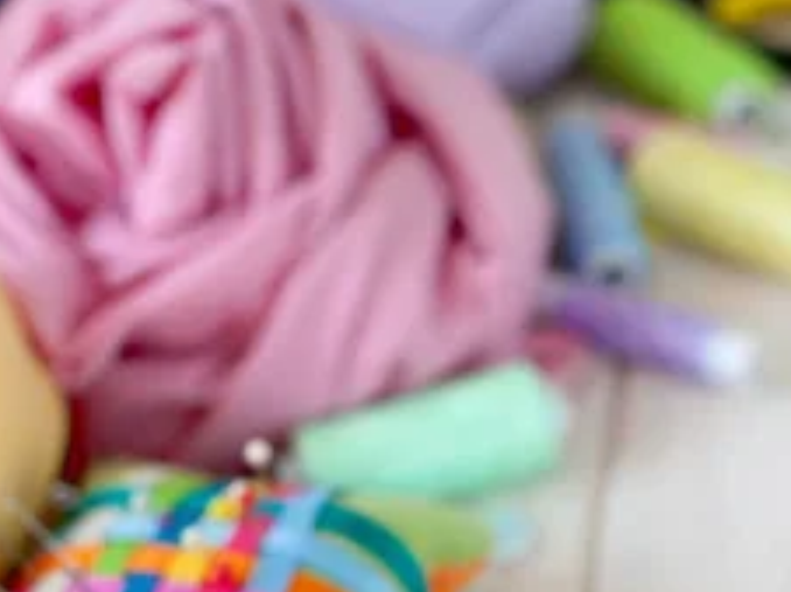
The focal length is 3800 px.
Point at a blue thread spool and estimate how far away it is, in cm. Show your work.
Pixel: (596, 208)
Edges: (565, 117), (621, 285)
Size in the image = sqrt((621 - 565)^2 + (285 - 117)^2) = 177 px
Real size: about 4.1 cm
Depth = focal length * real size / size in the image = 3800 * 4.1 / 177 = 88.0 cm
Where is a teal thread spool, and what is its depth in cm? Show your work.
Pixel: (442, 439)
Edges: (295, 464), (568, 418)
Size in the image = sqrt((568 - 295)^2 + (464 - 418)^2) = 277 px
Real size: about 6.0 cm
Depth = focal length * real size / size in the image = 3800 * 6.0 / 277 = 82.3 cm
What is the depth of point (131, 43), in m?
0.82
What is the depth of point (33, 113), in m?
0.81
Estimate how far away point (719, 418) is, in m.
0.84
